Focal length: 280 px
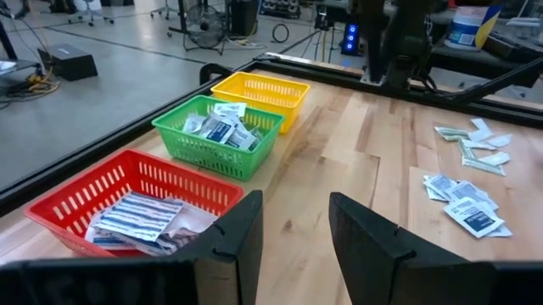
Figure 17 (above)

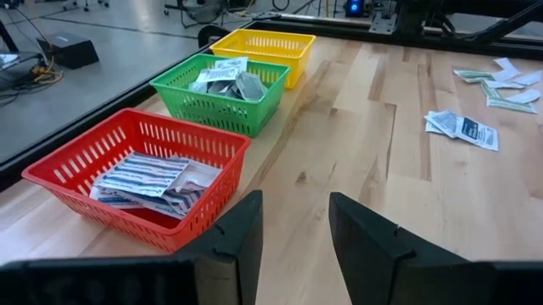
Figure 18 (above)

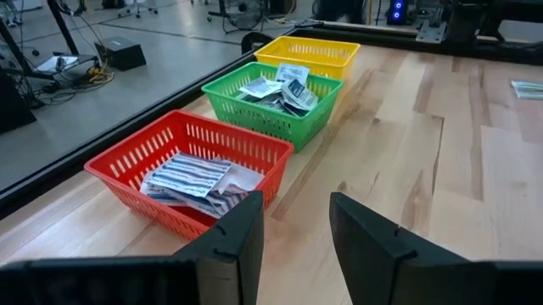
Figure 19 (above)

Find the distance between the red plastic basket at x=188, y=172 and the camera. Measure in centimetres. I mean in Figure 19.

26.1

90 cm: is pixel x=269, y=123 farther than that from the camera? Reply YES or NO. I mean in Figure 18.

NO

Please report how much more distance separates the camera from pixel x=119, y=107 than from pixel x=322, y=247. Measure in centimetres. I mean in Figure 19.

193.1

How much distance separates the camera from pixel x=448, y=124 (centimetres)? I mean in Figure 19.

37.8

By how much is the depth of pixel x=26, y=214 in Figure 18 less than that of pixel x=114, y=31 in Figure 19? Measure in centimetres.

352.5

